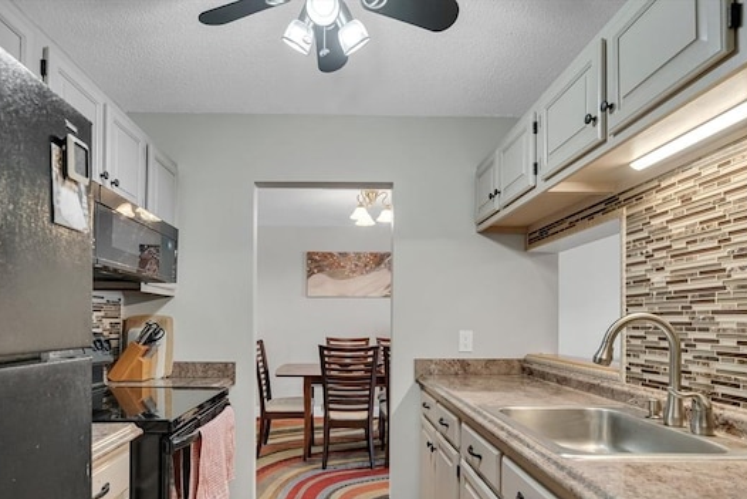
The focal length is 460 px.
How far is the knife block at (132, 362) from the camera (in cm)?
238.3
